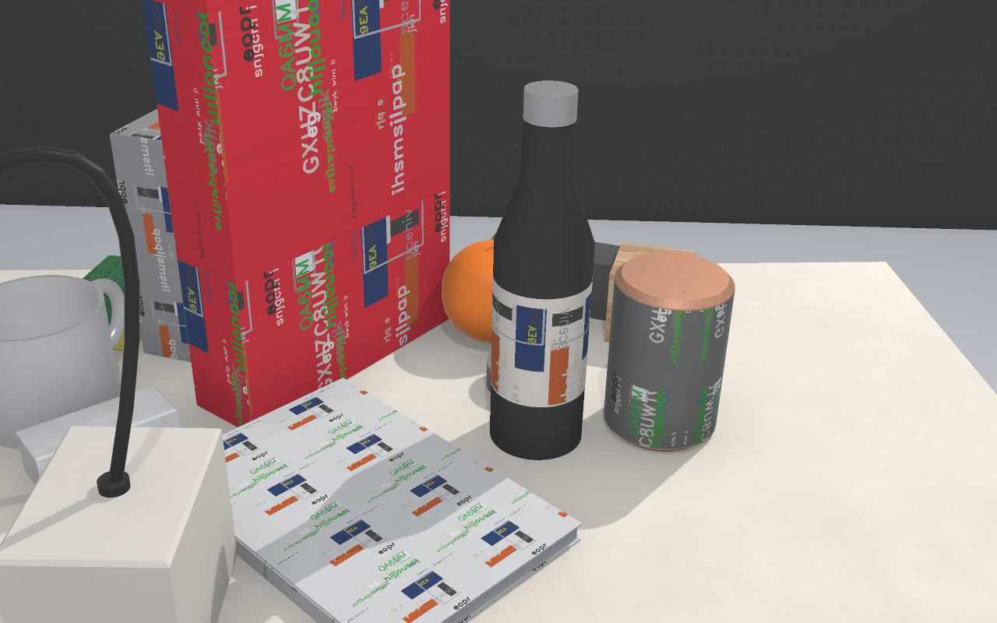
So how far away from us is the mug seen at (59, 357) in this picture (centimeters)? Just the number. 67.0
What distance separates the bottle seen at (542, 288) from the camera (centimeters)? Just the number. 63.5
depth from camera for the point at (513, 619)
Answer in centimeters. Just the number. 57.3
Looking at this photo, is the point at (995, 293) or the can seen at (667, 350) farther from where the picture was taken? point at (995, 293)
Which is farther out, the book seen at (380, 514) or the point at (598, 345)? point at (598, 345)
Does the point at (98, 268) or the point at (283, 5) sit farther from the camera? point at (98, 268)
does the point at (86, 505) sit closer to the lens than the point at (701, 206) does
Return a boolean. true
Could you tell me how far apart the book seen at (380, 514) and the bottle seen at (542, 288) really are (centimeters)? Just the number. 15.8
